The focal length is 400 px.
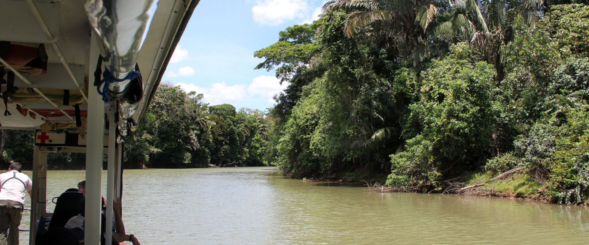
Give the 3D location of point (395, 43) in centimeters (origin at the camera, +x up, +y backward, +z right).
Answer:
(400, -2052, 515)

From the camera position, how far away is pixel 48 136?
523 cm

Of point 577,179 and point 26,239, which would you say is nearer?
point 26,239

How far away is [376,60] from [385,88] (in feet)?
5.60

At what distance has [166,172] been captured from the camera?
36094 mm

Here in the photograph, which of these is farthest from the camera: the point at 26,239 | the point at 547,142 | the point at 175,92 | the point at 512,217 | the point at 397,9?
the point at 175,92

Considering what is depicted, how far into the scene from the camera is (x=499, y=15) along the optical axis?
16.0m

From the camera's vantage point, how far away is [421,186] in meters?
16.4

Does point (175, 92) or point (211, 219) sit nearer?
point (211, 219)

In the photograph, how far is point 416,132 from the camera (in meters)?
17.2

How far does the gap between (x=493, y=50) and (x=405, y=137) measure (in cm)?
521

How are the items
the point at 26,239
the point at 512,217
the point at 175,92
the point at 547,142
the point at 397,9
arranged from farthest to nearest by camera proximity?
the point at 175,92, the point at 397,9, the point at 547,142, the point at 512,217, the point at 26,239

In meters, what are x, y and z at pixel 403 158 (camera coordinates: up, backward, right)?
(-1.44, -15.98, 4.33)

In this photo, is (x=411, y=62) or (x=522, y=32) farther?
(x=411, y=62)

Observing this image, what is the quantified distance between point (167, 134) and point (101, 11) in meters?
49.8

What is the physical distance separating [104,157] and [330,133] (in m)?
20.2

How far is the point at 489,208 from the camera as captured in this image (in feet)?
38.1

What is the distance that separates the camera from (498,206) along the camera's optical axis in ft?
39.3

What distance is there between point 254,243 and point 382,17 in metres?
12.4

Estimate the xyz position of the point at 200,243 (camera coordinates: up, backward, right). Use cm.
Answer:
(-230, -767, -179)

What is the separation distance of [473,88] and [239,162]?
174 ft

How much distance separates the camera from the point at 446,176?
16.8m

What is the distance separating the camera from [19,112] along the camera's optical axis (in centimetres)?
421
